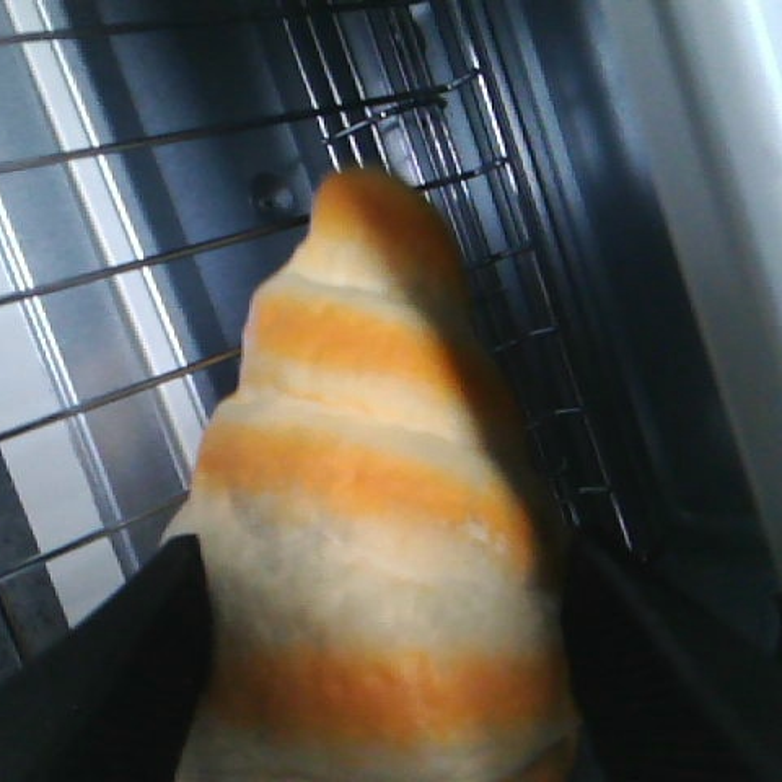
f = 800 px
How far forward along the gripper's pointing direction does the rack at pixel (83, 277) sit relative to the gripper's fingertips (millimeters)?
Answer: 97 mm
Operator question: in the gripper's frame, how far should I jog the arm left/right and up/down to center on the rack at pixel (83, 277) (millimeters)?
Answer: left: 77 mm and up: 23 mm
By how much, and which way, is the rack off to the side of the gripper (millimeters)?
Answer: left: 77 mm
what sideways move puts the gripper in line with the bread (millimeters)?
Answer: left: 6 mm
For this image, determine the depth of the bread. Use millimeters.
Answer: 102 mm
